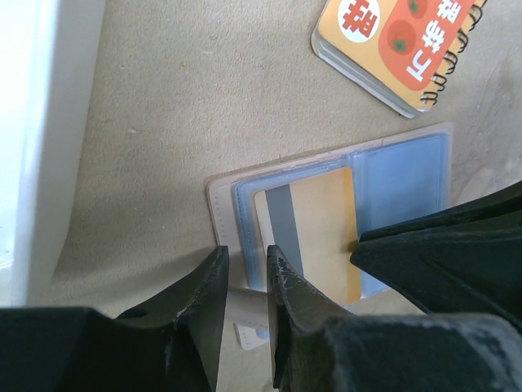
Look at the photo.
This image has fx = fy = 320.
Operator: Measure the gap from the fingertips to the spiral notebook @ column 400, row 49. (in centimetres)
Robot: 12 centimetres.
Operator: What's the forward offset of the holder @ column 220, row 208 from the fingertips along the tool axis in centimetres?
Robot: 2 centimetres.
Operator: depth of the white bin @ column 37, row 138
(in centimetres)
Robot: 11 centimetres.
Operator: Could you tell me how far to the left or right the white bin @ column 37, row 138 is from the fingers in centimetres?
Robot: Left 7 centimetres.
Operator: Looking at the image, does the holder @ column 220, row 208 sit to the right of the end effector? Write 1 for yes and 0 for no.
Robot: 0
